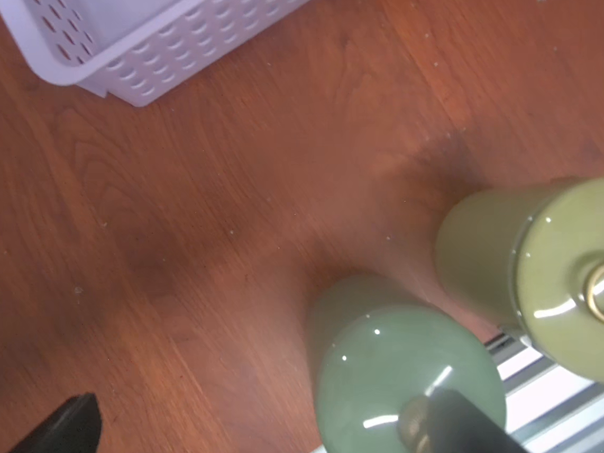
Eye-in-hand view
Scanning this image left to right, as in English, would you reach the green canister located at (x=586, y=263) after or before the centre? -> after
After the wrist spins the camera 360 degrees about its viewing axis, where does the green canister appear, right or left? -> right
